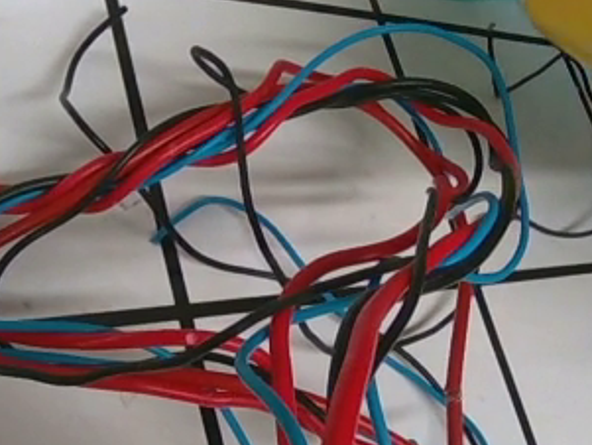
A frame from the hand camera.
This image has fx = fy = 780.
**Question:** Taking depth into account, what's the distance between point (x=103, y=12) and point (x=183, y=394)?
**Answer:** Best guess: 11.1 centimetres.

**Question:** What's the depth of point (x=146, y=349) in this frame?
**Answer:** Estimated at 17.3 centimetres.

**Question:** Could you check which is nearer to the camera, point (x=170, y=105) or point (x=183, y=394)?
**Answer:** Point (x=183, y=394) is nearer.

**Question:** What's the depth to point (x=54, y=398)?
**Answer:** Around 16.2 centimetres.

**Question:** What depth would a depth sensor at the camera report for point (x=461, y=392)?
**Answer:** 20.9 centimetres or so.

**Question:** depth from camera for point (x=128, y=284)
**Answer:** Roughly 18.3 centimetres from the viewpoint.

